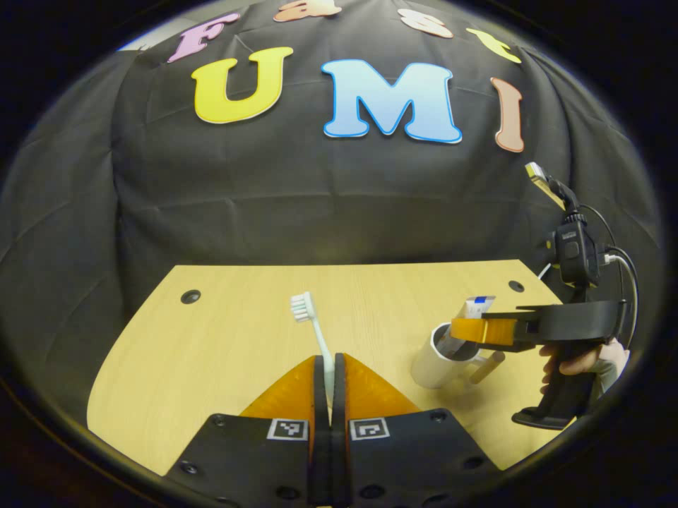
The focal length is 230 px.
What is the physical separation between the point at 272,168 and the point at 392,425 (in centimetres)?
68.1

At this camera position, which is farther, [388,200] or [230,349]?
[388,200]

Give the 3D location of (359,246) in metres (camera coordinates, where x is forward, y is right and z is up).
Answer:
(0.730, 0.068, 0.028)

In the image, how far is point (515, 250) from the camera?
779 millimetres

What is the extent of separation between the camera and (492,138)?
55.5cm

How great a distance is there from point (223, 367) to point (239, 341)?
0.247ft

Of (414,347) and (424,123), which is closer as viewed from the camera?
(414,347)

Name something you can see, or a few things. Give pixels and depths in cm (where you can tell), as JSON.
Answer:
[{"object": "toothbrush", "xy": [314, 332]}, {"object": "white cup", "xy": [441, 358], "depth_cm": 26.5}, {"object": "tabletop", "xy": [214, 353], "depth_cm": 35.0}]

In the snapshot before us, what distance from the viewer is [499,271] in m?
0.656

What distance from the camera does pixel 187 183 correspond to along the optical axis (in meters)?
0.582

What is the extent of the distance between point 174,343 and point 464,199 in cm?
94.5

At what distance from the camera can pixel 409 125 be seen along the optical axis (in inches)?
21.47

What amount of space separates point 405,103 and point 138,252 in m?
1.150

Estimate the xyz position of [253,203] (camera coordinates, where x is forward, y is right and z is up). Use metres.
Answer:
(0.644, -0.259, 0.178)

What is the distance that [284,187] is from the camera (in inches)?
24.77

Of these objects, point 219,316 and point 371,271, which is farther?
point 371,271

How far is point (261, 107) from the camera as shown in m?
0.498

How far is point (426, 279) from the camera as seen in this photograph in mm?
610
